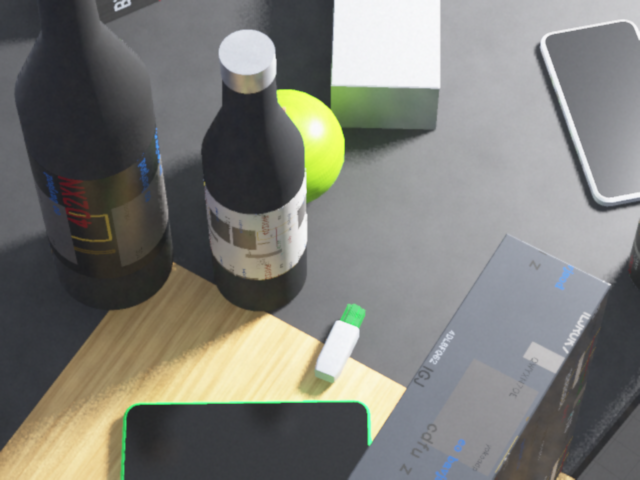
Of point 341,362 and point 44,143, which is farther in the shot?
point 341,362

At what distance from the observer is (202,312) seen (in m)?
1.198

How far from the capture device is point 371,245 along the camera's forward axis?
1227 mm

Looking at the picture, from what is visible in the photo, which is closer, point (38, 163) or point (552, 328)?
point (552, 328)

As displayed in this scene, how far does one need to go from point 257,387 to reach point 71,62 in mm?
262

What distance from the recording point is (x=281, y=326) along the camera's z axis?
1193 millimetres

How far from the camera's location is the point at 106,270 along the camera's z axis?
45.55 inches

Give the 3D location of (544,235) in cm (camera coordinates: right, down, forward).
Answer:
(14.6, -0.3, 123.0)

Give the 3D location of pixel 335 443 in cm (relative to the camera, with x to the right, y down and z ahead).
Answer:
(0.9, 12.2, 114.2)

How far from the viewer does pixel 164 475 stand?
1.131 meters

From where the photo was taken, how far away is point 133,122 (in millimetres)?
1048

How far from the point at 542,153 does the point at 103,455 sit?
0.356 m

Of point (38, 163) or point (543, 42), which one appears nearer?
point (38, 163)

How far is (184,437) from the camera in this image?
1.144m

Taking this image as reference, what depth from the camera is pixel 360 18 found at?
4.141 ft

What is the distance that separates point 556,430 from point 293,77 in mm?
372

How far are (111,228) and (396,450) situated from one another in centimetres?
28.2
